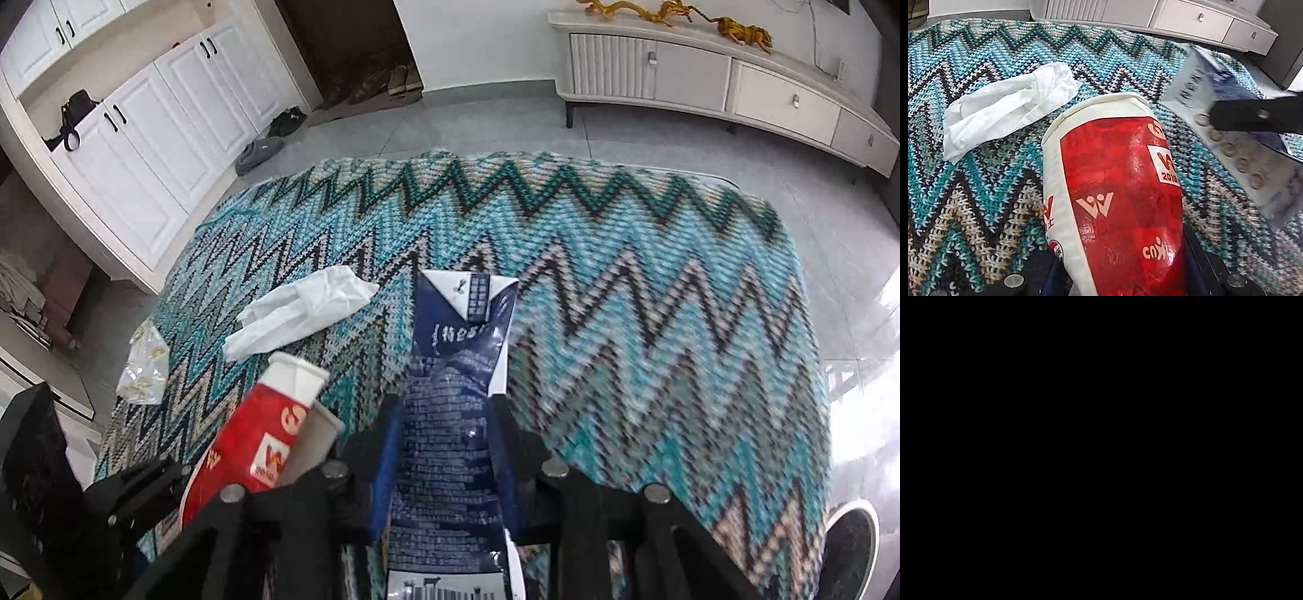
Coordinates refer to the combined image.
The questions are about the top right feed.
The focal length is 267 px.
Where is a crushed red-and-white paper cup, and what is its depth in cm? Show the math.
Position in the image: (1116, 208)
Opposite edges: (1054, 253), (1183, 242)
Size in pixels = sqrt((1183 - 1054)^2 + (253 - 242)^2) = 129 px
True size: about 4.8 cm
Distance = focal length * true size / size in pixels = 267 * 4.8 / 129 = 9.9 cm
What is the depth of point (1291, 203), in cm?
12.7
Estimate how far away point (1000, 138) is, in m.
0.158
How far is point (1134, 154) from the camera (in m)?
0.109
